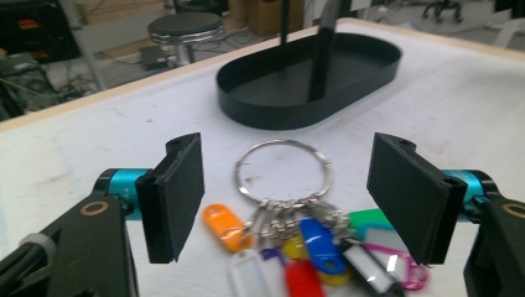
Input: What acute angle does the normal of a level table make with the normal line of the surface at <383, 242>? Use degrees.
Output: About 7°.
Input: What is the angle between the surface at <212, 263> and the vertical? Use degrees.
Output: About 90°.
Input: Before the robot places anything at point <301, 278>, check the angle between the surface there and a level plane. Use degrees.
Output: About 3°.
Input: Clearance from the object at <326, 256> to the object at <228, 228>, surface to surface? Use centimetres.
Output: About 3 cm.
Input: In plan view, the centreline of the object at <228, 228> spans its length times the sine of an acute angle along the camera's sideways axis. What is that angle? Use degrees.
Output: About 37°.
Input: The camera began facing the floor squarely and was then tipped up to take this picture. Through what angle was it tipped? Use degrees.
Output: About 51°.
